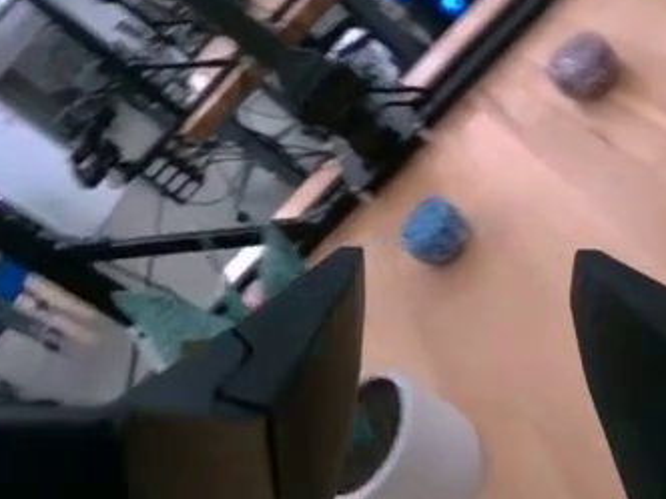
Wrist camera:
(1) Looking at the picture, what's the actual width of the mauve-grey candle at (x=586, y=65)? Use inches.
Solution: roughly 2.3 inches
